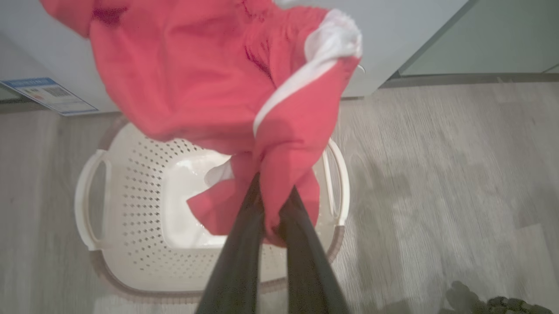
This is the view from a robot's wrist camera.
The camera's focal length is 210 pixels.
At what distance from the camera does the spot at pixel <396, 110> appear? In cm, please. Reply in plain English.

The spot at pixel <396, 110> appears at a camera distance of 52.3 cm.

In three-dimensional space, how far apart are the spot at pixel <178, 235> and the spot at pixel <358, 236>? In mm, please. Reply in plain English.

The spot at pixel <358, 236> lies at a distance from the spot at pixel <178, 235> of about 356 mm.

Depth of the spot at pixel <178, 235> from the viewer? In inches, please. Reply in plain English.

The range from the camera to the spot at pixel <178, 235> is 15.8 in.

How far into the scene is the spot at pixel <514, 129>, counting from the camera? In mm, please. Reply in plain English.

The distance from the camera to the spot at pixel <514, 129> is 556 mm.

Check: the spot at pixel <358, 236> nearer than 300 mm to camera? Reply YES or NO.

NO

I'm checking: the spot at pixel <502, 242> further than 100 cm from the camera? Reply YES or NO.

NO

